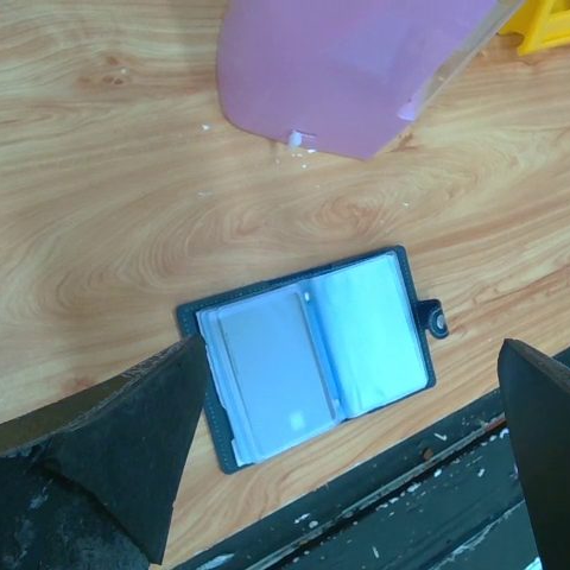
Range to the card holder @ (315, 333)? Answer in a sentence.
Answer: Looking through the camera, the card holder @ (315, 333) is about 325 millimetres away.
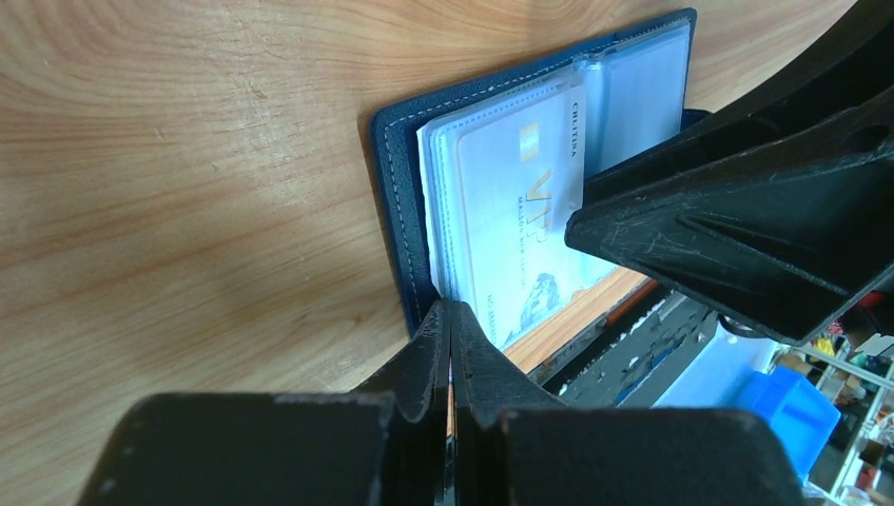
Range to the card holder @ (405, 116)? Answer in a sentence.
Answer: Looking through the camera, the card holder @ (405, 116) is about 114 millimetres away.
